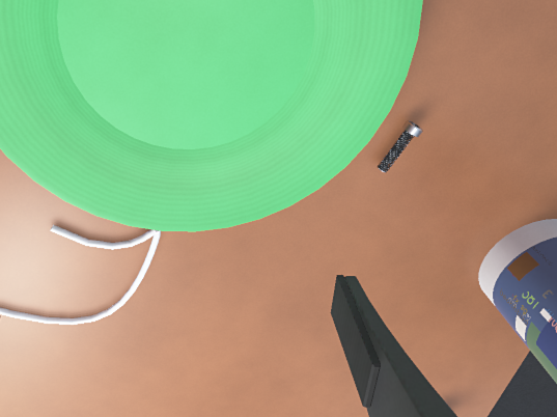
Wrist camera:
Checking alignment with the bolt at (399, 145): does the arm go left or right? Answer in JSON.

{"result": "right"}

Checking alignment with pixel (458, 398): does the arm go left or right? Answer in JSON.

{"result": "right"}

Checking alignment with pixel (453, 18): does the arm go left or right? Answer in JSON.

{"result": "right"}

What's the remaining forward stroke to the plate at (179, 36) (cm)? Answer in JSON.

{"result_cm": 9.6}

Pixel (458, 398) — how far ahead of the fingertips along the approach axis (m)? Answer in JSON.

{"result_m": 0.129}

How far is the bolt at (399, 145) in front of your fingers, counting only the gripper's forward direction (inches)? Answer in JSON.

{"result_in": 4.1}

